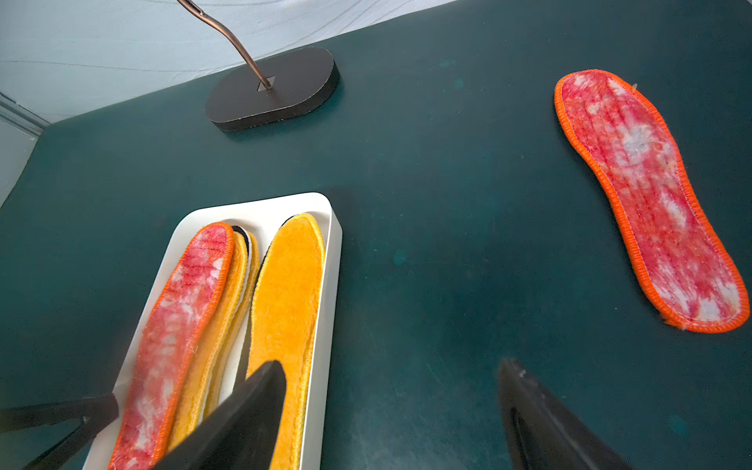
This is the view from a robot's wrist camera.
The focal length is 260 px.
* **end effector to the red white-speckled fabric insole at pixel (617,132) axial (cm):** 20.1
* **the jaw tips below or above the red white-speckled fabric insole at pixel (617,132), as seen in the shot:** below
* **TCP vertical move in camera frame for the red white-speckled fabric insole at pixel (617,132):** up
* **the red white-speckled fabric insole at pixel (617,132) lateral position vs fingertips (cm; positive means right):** 21.8
